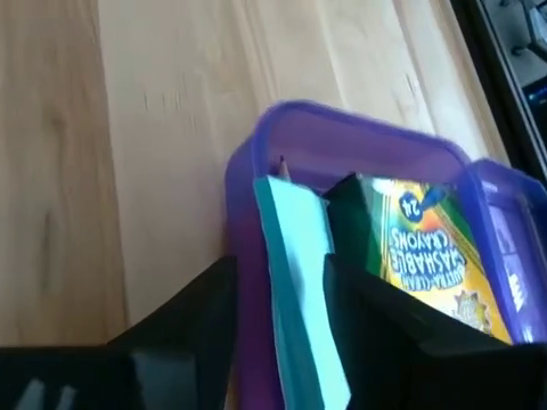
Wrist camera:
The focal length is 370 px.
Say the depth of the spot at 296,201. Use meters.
0.13 meters
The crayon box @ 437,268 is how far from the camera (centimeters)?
17 centimeters
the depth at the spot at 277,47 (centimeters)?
20 centimeters
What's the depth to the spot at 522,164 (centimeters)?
32 centimeters
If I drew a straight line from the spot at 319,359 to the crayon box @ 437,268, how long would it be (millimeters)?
85 millimeters
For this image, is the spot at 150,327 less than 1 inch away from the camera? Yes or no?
no
